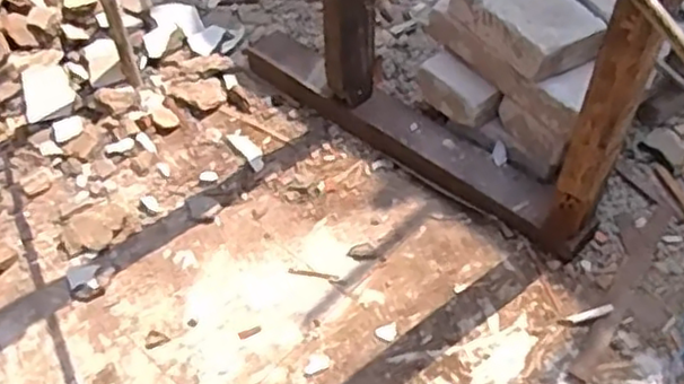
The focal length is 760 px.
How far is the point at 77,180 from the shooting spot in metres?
1.90

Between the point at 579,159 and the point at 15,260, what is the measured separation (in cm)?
125.7

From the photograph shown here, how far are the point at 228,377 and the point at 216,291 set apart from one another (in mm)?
213

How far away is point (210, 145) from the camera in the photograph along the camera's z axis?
6.447ft

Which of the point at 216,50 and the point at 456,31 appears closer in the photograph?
the point at 456,31

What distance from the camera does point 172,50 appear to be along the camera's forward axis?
209.4cm

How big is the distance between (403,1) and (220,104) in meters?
0.68

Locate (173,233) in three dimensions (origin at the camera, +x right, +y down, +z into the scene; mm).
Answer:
(-399, 98, 1805)

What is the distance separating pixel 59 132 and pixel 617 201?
140.3 centimetres

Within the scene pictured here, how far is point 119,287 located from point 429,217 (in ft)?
2.39

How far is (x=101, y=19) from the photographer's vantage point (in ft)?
6.86

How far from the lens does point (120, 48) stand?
2.06 metres

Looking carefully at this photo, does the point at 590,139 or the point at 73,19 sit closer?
the point at 590,139

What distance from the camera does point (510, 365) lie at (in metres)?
1.57

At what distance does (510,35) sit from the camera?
1.69 metres

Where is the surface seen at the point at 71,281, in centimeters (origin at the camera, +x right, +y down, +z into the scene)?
(-60.2, 20.0, 169.9)

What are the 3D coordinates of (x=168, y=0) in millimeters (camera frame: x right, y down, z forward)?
(-513, -566, 2256)

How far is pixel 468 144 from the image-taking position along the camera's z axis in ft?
6.09

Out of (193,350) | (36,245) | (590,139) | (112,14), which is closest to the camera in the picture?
(590,139)

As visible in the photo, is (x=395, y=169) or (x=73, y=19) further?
(x=73, y=19)

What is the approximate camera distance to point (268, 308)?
1.67 m

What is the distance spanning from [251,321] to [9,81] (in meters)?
0.95

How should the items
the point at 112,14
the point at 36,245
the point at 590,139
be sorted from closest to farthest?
the point at 590,139, the point at 36,245, the point at 112,14
